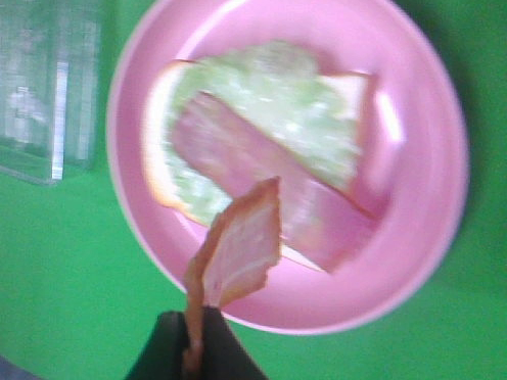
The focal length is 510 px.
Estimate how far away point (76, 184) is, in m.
0.403
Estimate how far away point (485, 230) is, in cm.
26.8
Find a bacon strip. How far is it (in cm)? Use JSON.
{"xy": [326, 228], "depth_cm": 27.6}
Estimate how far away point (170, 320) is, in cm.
11.1
